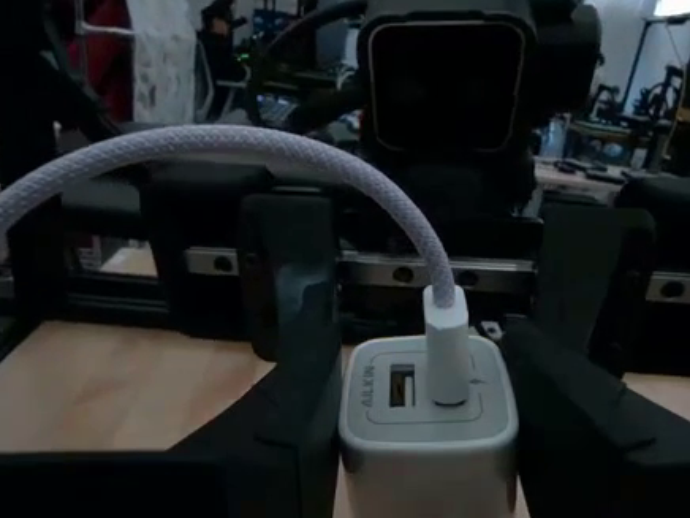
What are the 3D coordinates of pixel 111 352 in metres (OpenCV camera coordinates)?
(-0.200, 0.080, 0.449)

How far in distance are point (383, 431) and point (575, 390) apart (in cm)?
2.9

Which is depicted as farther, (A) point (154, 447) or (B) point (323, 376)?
(A) point (154, 447)

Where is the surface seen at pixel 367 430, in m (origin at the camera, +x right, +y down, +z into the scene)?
(0.004, 0.026, 0.079)

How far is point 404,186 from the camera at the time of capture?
17.9 centimetres

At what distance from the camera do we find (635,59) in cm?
456.4

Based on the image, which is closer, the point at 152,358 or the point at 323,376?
the point at 323,376

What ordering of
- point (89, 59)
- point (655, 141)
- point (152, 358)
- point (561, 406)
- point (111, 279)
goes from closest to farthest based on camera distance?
point (561, 406) → point (152, 358) → point (111, 279) → point (89, 59) → point (655, 141)

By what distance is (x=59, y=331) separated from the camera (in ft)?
1.537

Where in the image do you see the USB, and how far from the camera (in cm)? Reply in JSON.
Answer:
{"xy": [181, 140], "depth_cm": 7.4}

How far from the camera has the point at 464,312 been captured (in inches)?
3.29

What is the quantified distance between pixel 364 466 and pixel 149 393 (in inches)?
14.64

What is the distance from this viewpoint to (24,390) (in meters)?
0.393

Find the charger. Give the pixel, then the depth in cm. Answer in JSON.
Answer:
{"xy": [428, 428], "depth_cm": 7.8}

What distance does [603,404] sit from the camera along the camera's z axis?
0.067 meters

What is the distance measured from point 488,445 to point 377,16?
0.126m

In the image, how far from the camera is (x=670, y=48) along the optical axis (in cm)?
442.1

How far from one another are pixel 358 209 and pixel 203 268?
6.0cm

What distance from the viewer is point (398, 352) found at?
3.59 inches
